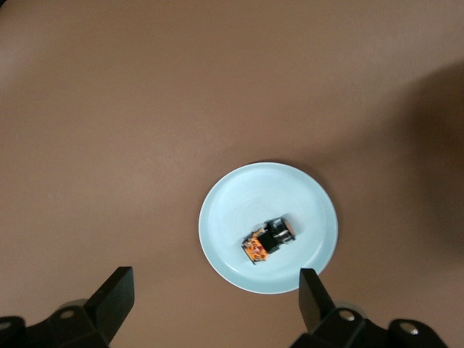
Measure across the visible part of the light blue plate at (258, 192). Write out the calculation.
True size ~ 18.7 cm
Edge pixels: (211, 265), (323, 189)
Size in the image = sqrt((323 - 211)**2 + (265 - 189)**2) = 135 px
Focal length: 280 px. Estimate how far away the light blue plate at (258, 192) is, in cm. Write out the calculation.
Depth = focal length * true size / size in the image = 280 * 18.7 / 135 = 38.8 cm
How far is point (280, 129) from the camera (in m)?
0.37
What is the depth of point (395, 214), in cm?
37.6
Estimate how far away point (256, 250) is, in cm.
37.4
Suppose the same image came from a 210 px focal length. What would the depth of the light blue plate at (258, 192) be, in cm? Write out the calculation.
Depth = focal length * true size / size in the image = 210 * 18.7 / 135 = 29.1 cm
